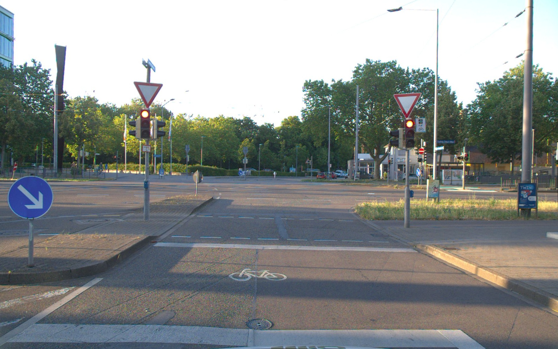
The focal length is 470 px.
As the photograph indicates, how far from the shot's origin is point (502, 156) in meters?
61.2

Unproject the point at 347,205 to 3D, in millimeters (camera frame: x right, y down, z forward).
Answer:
(3003, 1519, 22108)

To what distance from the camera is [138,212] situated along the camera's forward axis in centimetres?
1614

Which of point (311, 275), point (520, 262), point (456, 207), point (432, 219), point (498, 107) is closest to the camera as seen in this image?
point (311, 275)

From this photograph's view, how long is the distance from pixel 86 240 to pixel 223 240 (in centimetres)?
291

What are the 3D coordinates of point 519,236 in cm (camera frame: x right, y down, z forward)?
(581, 151, 1155)

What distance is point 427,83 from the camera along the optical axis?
222 ft

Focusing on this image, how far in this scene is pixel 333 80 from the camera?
68135mm

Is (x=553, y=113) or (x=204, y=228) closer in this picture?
(x=204, y=228)

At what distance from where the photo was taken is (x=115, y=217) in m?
14.8

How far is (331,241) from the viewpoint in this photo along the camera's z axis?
36.4ft

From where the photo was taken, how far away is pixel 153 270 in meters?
7.34

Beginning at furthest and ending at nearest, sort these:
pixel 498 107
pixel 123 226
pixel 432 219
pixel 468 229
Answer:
1. pixel 498 107
2. pixel 432 219
3. pixel 468 229
4. pixel 123 226

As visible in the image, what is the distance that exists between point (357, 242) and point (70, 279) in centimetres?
648

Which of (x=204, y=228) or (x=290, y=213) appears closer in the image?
(x=204, y=228)

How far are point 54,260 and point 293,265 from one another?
3.74 metres

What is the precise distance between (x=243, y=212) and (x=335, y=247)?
25.2 ft

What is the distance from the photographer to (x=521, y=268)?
24.2 feet

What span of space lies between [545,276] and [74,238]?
8420 millimetres

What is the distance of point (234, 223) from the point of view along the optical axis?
1412 cm

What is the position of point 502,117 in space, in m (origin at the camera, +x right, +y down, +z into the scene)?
(28.00, -6.56, 59.96)

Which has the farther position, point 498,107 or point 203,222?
point 498,107

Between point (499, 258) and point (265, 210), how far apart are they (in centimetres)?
1130
